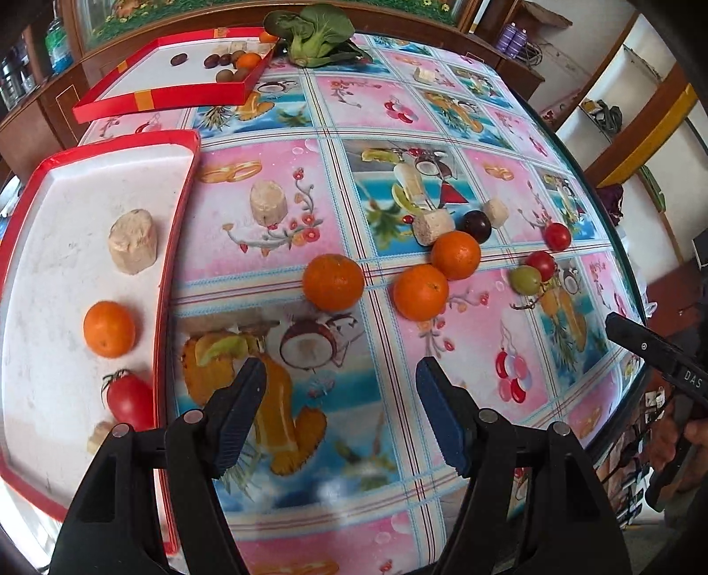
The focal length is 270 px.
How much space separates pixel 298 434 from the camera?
0.459 ft

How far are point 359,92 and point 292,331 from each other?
0.978ft

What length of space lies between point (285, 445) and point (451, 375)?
116 millimetres

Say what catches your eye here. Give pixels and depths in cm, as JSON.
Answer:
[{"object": "tomato", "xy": [127, 396], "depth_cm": 10.2}]

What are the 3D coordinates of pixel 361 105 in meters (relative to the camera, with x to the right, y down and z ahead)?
(0.024, -0.213, 0.262)

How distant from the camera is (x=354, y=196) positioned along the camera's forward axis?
208mm

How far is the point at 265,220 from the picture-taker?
0.17 metres

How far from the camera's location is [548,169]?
310 mm

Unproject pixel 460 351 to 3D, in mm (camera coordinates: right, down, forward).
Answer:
(84, 43, 175)

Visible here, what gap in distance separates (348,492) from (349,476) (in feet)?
0.04

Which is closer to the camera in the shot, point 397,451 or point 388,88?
point 397,451

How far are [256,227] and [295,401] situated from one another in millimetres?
120

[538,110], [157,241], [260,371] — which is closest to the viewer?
[260,371]

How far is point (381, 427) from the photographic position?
148mm

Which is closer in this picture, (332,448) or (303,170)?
(332,448)

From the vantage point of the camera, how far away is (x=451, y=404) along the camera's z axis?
0.08 m

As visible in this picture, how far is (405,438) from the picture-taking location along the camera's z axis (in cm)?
14.7

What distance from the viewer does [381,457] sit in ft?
0.46
